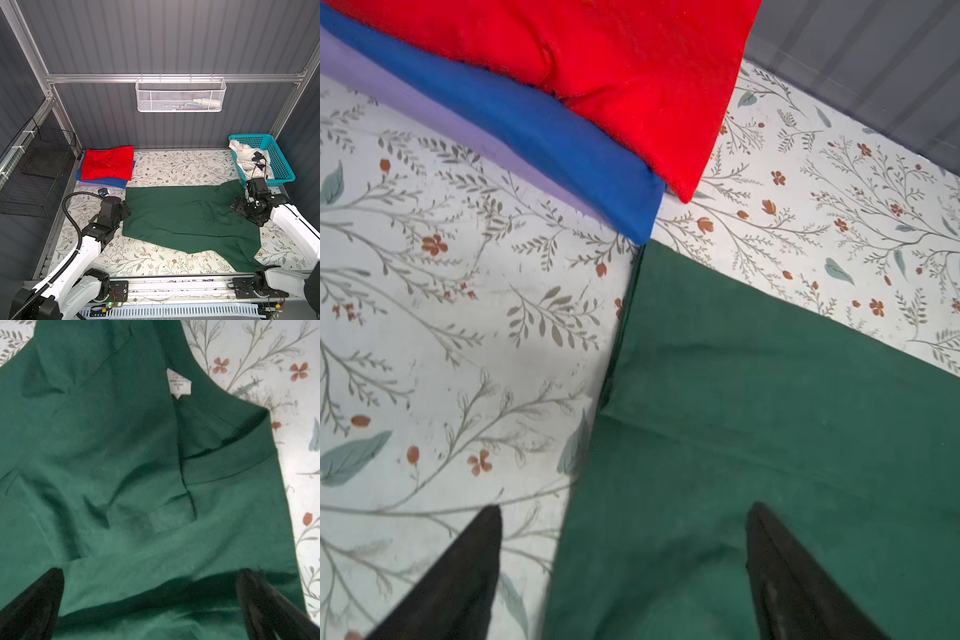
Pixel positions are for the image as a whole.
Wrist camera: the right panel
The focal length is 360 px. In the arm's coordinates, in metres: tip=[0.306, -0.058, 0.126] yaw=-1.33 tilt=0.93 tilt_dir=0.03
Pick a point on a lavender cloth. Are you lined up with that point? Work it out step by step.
Lavender cloth: pixel (420, 105)
Where the gripper would land if lowered vertically: (560, 513)
Offset right in the image ≈ -0.112 m
Offset up in the image ≈ 0.231 m
Image right, in the arm's axes = (cos(yaw), sin(yaw)) = (cos(-1.33), sin(-1.33)) = (0.238, -0.971)
Image up, in the arm's axes = (-sin(yaw), cos(yaw)) = (0.971, 0.238)
Move = offset right × image right + offset up × image up = -0.112 × (0.238, -0.971) + 0.231 × (0.971, 0.238) = (0.198, 0.164) m
Goal = tip + move = (0.306, -0.058) + (0.198, 0.164) = (0.504, 0.106) m
Length of the move = √(0.198² + 0.164²) = 0.257 m
Lined up (within 0.02 m)? 0.257 ≥ 0.02, so no
